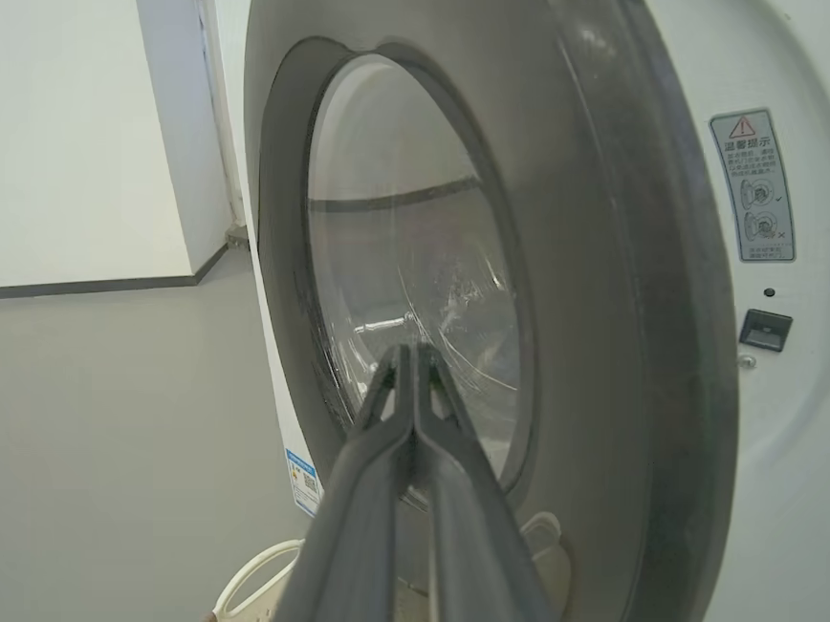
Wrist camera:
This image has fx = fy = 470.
Give the true size of the grey warning label located at (753, 185) along its longest axis. In millimeters, please. Leave out the unit.
78
